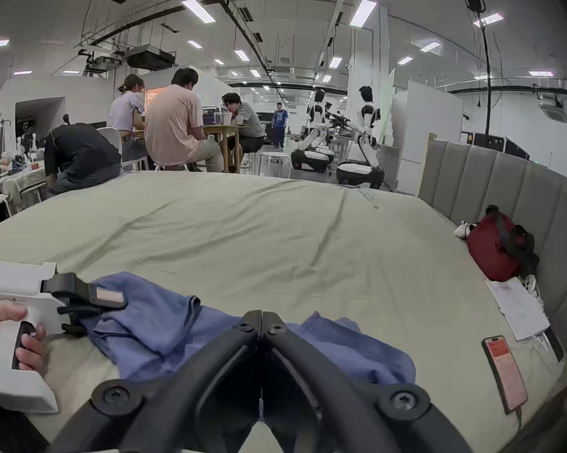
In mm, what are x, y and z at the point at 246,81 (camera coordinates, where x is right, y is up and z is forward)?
(-1305, 5614, 6630)

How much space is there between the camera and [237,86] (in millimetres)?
6698

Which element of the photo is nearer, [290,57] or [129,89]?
[129,89]

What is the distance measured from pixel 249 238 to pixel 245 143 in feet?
7.78

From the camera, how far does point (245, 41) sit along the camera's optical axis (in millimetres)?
4969

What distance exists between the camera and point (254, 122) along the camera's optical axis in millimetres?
2448

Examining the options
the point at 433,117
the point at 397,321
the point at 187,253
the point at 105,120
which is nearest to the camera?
the point at 397,321

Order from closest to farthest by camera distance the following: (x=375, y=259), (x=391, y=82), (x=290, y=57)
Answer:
(x=375, y=259), (x=391, y=82), (x=290, y=57)

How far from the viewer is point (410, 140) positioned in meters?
2.51

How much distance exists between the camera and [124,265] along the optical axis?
1.050 ft

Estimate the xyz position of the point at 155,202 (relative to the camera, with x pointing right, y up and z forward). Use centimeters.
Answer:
(-42.7, 7.9, 60.3)

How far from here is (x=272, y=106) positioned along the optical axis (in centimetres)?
704.1

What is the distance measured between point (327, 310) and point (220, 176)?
856 mm

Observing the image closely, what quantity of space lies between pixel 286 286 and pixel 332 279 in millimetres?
91

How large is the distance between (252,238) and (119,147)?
1637 millimetres

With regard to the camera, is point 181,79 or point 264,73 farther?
point 264,73

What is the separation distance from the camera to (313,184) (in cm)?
98.5

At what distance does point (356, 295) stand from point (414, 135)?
3129 millimetres

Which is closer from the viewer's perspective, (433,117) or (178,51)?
(433,117)

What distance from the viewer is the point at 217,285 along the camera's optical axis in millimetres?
327

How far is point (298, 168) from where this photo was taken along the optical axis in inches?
147.86

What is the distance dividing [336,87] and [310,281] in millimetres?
8097

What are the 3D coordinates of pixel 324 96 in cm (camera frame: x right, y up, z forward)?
(79.9, 237.5, 330.2)
